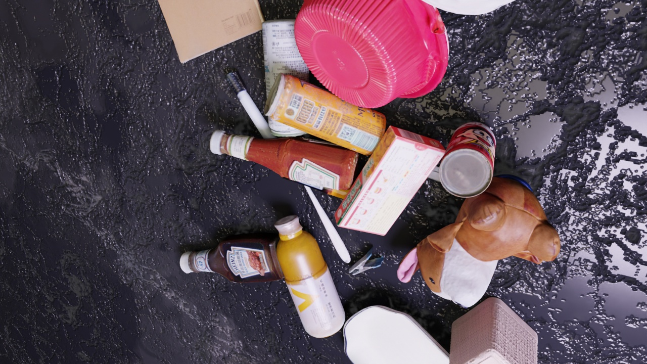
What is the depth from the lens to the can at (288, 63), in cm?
61.1
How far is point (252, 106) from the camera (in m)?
0.66
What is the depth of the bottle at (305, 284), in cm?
70.3
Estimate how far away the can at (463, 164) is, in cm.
52.5
